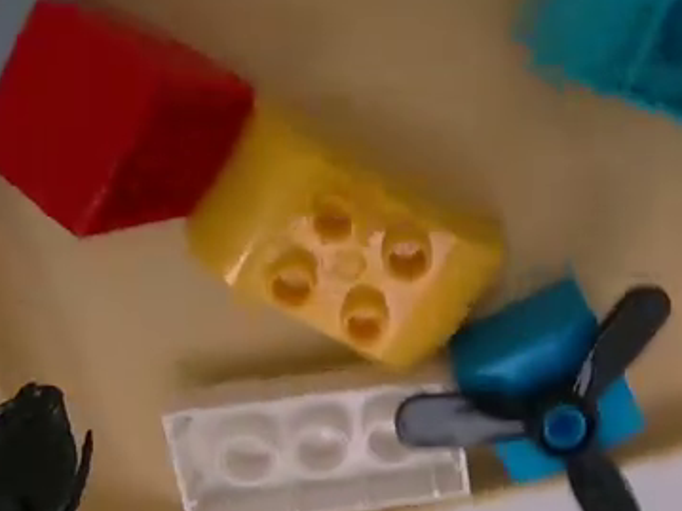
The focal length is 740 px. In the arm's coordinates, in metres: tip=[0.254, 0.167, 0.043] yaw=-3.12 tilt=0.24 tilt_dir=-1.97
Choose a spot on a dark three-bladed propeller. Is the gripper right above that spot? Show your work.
Dark three-bladed propeller: at (563, 422)
Where the gripper would land: (404, 272)
Offset right in the picture: about 0.031 m
Offset up in the picture: about -0.032 m
Picture right, in the arm's axes = (cos(yaw), sin(yaw)) = (cos(-3.12), sin(-3.12)) = (-1.000, -0.022)
Picture up, in the arm's axes = (-sin(yaw), cos(yaw)) = (0.022, -1.000)
Move = offset right * picture right + offset up * picture up = 0.031 * (-1.000, -0.022) + (-0.032) * (0.022, -1.000) = (-0.032, 0.031) m
Goal = tip + move = (0.254, 0.167) + (-0.032, 0.031) = (0.222, 0.198) m
Distance to move = sqrt((-0.032)^2 + 0.031^2) = 0.045 m
Lined up (within 0.02 m)? 0.045 >= 0.02, so no
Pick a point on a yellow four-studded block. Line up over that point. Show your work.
Yellow four-studded block: at (346, 251)
Where the gripper would land: (404, 272)
Offset right in the picture: about -0.012 m
Offset up in the picture: about 0.005 m
Picture right, in the arm's axes = (cos(yaw), sin(yaw)) = (cos(-3.12), sin(-3.12)) = (-1.000, -0.022)
Picture up, in the arm's axes = (-sin(yaw), cos(yaw)) = (0.022, -1.000)
Move = offset right * picture right + offset up * picture up = -0.012 * (-1.000, -0.022) + 0.005 * (0.022, -1.000) = (0.012, -0.005) m
Goal = tip + move = (0.254, 0.167) + (0.012, -0.005) = (0.266, 0.162) m
Distance to move = sqrt(0.012^2 + (-0.005)^2) = 0.013 m
Lined up to begin with (within 0.02 m)? 0.013 < 0.02, so yes
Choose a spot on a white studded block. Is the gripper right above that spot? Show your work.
White studded block: at (308, 458)
Where the gripper would land: (404, 272)
Offset right in the picture: about -0.022 m
Offset up in the picture: about -0.050 m
Picture right, in the arm's axes = (cos(yaw), sin(yaw)) = (cos(-3.12), sin(-3.12)) = (-1.000, -0.022)
Picture up, in the arm's axes = (-sin(yaw), cos(yaw)) = (0.022, -1.000)
Move = offset right * picture right + offset up * picture up = -0.022 * (-1.000, -0.022) + (-0.050) * (0.022, -1.000) = (0.021, 0.050) m
Goal = tip + move = (0.254, 0.167) + (0.021, 0.050) = (0.275, 0.217) m
Distance to move = sqrt(0.021^2 + 0.050^2) = 0.054 m
Lined up (within 0.02 m)? 0.054 >= 0.02, so no
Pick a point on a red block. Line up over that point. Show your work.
Red block: at (111, 120)
Where the gripper would land: (404, 272)
Offset right in the picture: about -0.050 m
Offset up in the picture: about 0.034 m
Picture right, in the arm's axes = (cos(yaw), sin(yaw)) = (cos(-3.12), sin(-3.12)) = (-1.000, -0.022)
Picture up, in the arm's axes = (-sin(yaw), cos(yaw)) = (0.022, -1.000)
Move = offset right * picture right + offset up * picture up = -0.050 * (-1.000, -0.022) + 0.034 * (0.022, -1.000) = (0.051, -0.033) m
Goal = tip + move = (0.254, 0.167) + (0.051, -0.033) = (0.305, 0.134) m
Distance to move = sqrt(0.051^2 + (-0.033)^2) = 0.061 m
Lined up to begin with (within 0.02 m)? 0.061 >= 0.02, so no
